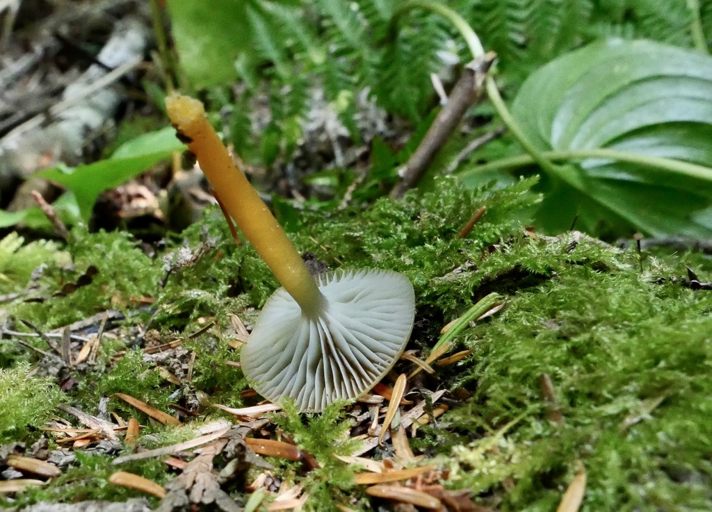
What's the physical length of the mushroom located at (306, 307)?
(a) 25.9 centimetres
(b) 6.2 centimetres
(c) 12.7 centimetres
b
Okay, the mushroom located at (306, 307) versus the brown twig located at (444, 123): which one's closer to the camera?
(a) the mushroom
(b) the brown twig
a
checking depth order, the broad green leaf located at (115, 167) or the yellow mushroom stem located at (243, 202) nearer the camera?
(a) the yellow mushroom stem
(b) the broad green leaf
a
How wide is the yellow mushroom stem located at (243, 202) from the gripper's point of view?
0.6 centimetres
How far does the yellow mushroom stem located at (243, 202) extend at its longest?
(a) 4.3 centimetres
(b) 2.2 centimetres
a
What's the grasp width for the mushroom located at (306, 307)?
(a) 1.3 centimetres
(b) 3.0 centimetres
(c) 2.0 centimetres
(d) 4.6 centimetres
b
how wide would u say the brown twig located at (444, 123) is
0.6 centimetres
